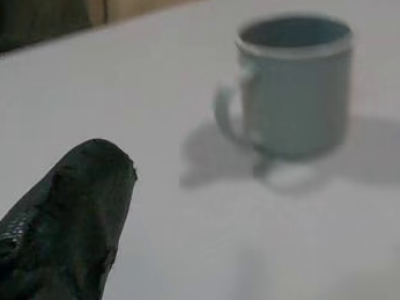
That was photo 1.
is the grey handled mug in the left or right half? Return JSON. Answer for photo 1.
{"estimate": "right"}
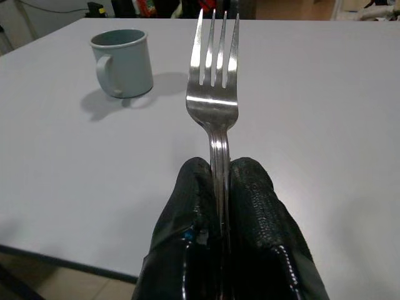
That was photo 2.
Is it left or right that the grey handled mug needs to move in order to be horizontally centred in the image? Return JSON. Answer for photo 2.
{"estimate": "right"}
